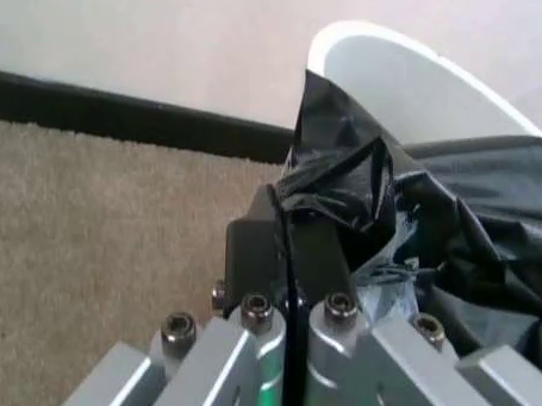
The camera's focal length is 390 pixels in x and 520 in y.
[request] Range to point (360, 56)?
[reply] 11.7 in, roughly.
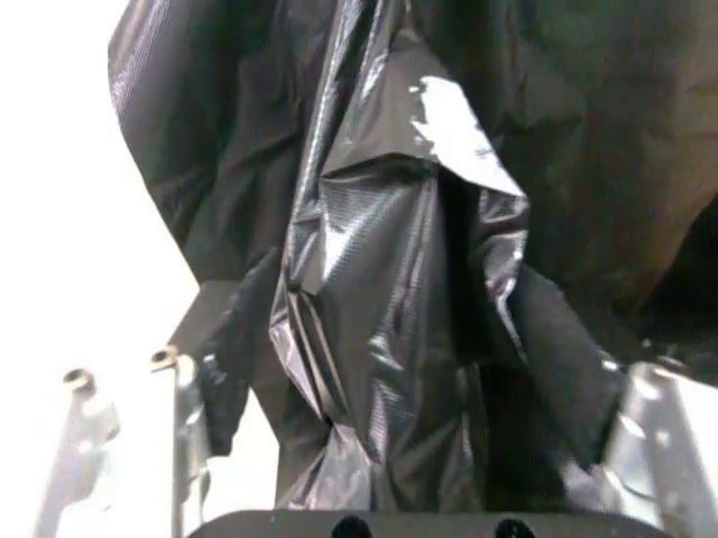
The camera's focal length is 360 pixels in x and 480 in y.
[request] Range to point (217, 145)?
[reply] 6.9 in, roughly.
